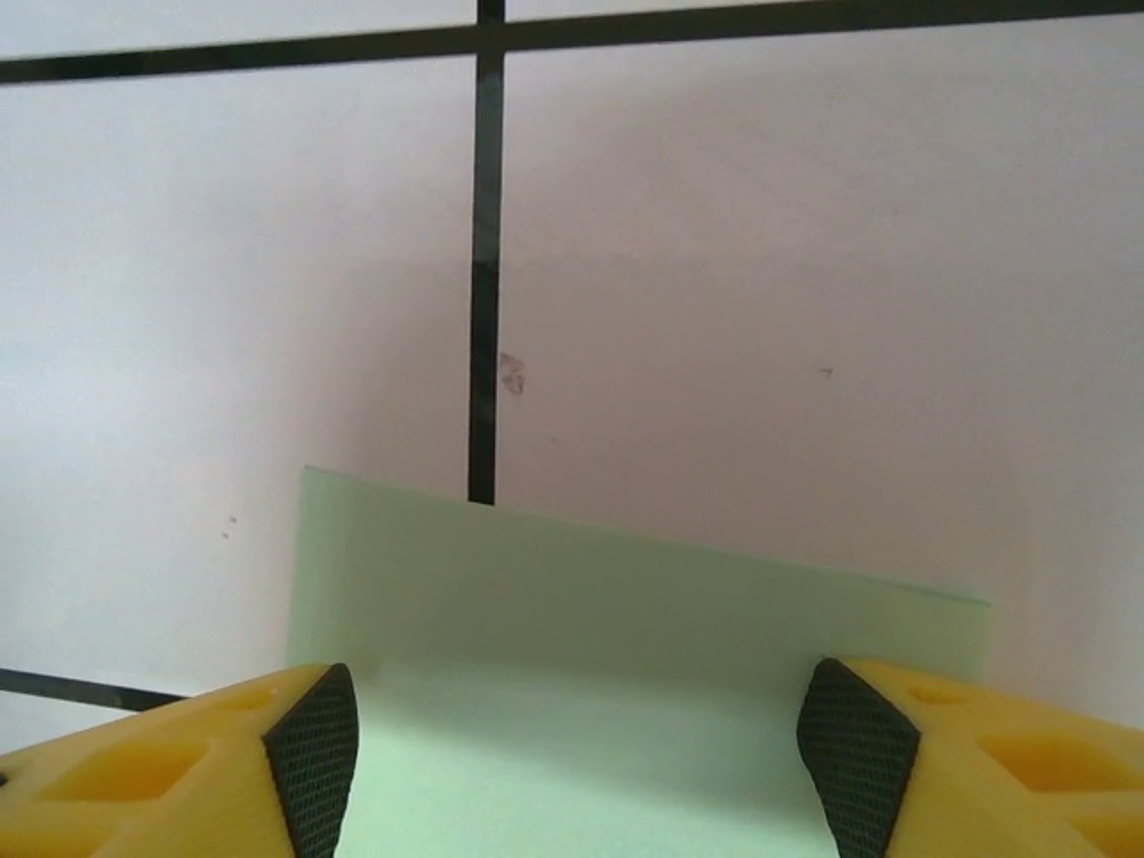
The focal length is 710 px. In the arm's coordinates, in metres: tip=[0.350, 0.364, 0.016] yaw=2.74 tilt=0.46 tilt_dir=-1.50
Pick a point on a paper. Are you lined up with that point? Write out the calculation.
Paper: at (610, 615)
Where the gripper would land: (595, 680)
Error right in the picture ~ 0.002 m
Error up in the picture ~ 0.010 m
Picture right, in the arm's axes = (cos(yaw), sin(yaw)) = (cos(2.74), sin(2.74)) = (-0.920, 0.391)
Picture up, in the arm's axes = (-sin(yaw), cos(yaw)) = (-0.391, -0.920)
Move = error right * picture right + error up * picture up = 0.002 * (-0.920, 0.391) + 0.010 * (-0.391, -0.920) = (-0.006, -0.008) m
Goal = tip + move = (0.350, 0.364) + (-0.006, -0.008) = (0.344, 0.356) m
Distance to move = sqrt((-0.006)**2 + (-0.008)**2) = 0.010 m
Lined up (within 0.02 m)? 0.010 < 0.02, so yes
